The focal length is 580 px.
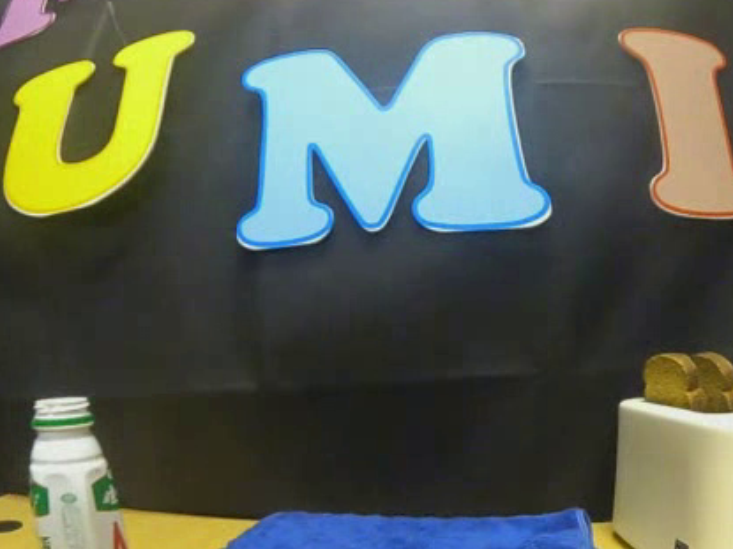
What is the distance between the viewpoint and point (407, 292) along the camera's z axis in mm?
652

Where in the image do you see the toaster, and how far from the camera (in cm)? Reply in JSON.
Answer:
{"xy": [716, 491], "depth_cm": 34.3}

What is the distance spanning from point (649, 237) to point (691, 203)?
0.087m

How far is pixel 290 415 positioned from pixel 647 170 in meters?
0.564

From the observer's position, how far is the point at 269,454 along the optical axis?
2.117ft

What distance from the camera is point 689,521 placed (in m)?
0.363

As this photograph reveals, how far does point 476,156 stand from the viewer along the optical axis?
66.9 cm

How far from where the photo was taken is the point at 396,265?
2.161 ft

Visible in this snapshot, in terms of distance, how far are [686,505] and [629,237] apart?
374 millimetres

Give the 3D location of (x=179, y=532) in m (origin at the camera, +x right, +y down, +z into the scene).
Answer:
(-0.232, 0.341, 0.589)

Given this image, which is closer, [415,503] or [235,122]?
[415,503]

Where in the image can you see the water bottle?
[85, 532]

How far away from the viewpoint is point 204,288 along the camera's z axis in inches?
27.01

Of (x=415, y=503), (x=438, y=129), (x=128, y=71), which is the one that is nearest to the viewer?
(x=415, y=503)

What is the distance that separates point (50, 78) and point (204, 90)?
0.924 ft

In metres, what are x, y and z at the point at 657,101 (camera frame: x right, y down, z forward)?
(0.380, -0.287, 0.665)

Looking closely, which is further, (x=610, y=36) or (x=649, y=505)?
(x=610, y=36)

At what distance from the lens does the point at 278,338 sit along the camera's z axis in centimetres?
66.4

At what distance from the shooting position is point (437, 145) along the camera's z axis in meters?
0.677
